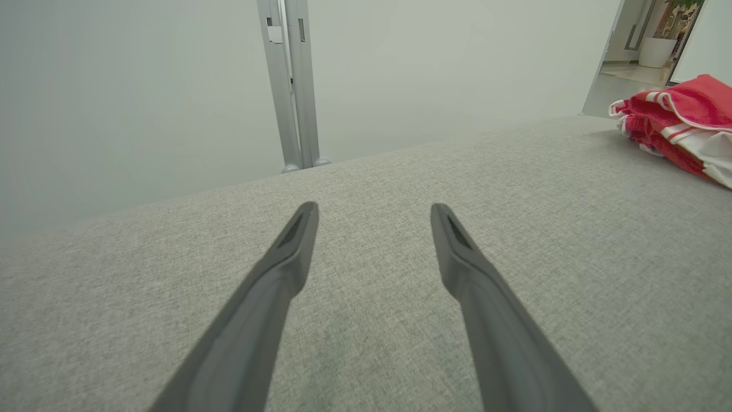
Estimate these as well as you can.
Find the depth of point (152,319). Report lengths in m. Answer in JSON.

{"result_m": 0.130}

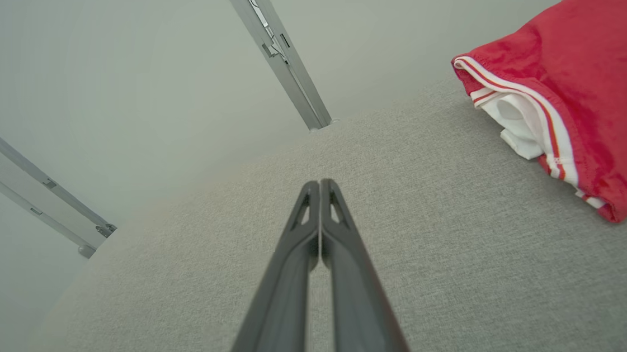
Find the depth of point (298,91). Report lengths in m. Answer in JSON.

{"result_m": 0.745}

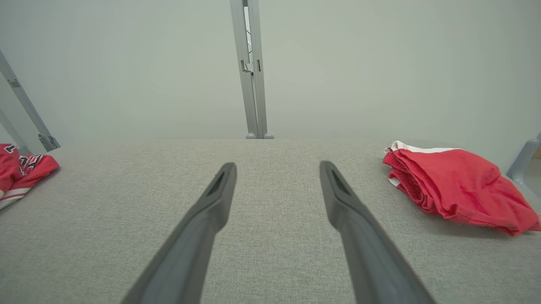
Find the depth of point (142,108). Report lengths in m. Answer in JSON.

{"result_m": 0.814}

